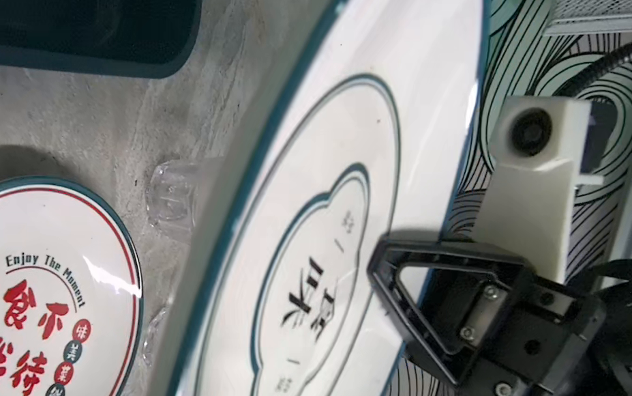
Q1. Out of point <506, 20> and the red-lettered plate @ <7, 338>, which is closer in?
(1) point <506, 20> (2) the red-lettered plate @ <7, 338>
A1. 2

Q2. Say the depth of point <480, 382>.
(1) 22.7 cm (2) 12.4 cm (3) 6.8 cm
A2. 1

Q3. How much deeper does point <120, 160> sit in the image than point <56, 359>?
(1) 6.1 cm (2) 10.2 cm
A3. 1

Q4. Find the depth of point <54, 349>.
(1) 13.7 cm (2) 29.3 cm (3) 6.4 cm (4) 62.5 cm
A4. 2

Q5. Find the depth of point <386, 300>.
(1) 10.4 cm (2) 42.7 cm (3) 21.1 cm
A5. 3

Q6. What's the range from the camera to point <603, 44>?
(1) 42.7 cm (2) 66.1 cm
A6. 2

